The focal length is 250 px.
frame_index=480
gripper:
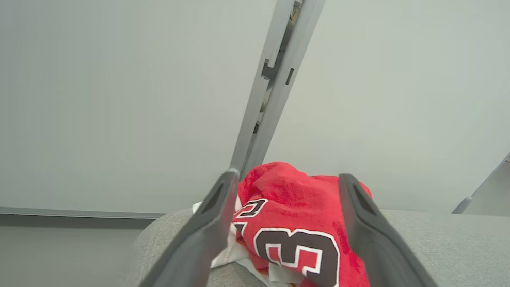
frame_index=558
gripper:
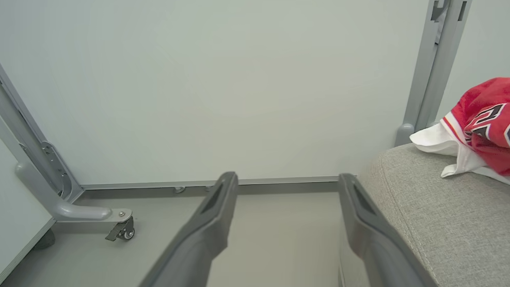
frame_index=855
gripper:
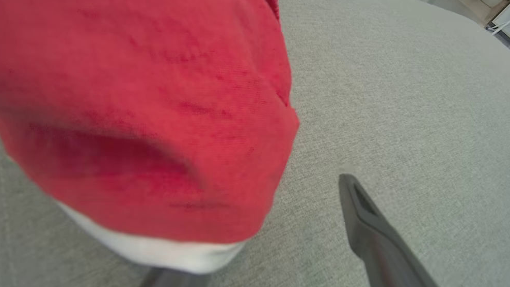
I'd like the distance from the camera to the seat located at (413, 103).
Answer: 0.216m
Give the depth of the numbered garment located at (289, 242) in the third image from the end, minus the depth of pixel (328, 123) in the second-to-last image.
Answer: -0.437m
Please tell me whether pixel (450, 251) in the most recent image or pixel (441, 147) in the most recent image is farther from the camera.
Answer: pixel (441, 147) in the most recent image
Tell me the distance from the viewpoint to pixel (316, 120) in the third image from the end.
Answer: 0.599m
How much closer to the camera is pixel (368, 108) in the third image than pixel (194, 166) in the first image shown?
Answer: 0.407m
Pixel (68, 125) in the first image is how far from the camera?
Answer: 0.494m
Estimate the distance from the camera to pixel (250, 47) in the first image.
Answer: 0.493m
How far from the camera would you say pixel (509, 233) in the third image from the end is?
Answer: 0.467m
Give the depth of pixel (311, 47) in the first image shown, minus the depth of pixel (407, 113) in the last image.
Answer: 0.309m
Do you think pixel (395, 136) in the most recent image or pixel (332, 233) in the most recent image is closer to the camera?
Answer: pixel (332, 233) in the most recent image
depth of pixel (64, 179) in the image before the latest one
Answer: 0.794m
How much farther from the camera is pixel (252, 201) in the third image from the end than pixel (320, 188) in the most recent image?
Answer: 0.118m
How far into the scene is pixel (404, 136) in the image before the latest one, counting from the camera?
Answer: 0.604m
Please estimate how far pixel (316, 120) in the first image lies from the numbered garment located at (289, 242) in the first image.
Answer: 0.447m
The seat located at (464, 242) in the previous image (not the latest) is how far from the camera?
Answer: 0.202m
